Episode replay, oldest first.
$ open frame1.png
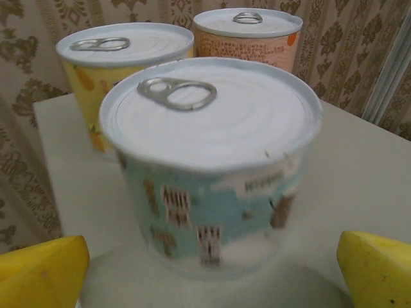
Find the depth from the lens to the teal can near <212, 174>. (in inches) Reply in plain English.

Approximately 2.5 inches.

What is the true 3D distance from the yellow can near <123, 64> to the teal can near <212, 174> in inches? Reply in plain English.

Looks like 3.2 inches.

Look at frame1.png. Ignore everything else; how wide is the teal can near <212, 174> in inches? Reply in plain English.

I'd say 2.6 inches.

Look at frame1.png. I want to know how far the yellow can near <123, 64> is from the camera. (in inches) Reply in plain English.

Around 4.5 inches.

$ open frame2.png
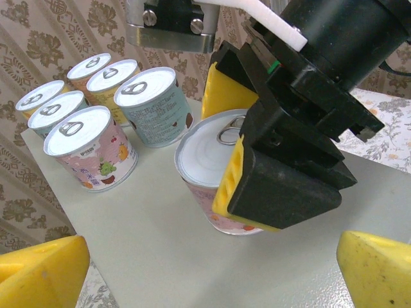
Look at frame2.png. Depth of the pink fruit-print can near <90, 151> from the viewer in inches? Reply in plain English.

About 9.3 inches from the camera.

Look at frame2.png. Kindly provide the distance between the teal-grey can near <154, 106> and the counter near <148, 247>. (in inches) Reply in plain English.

It comes to 5.4 inches.

